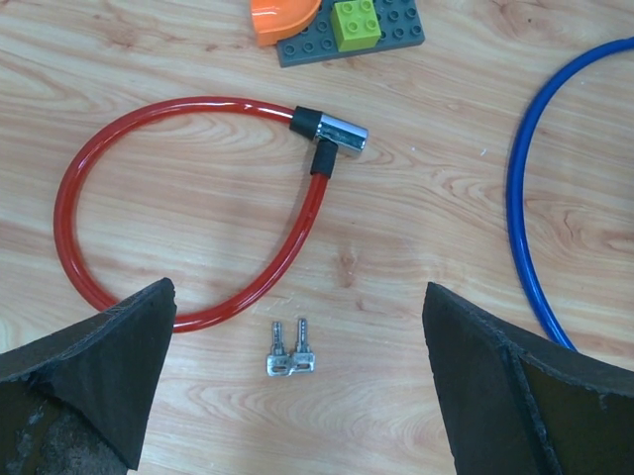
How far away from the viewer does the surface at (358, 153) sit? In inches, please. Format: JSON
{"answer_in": 13.6}
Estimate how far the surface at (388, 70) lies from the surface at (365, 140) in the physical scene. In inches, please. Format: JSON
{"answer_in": 3.2}
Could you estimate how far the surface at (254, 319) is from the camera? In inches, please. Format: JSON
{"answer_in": 12.9}
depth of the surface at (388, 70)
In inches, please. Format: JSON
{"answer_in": 14.6}
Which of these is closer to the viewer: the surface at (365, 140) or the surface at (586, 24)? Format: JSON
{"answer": "surface at (365, 140)"}
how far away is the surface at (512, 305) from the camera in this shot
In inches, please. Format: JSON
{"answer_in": 14.4}
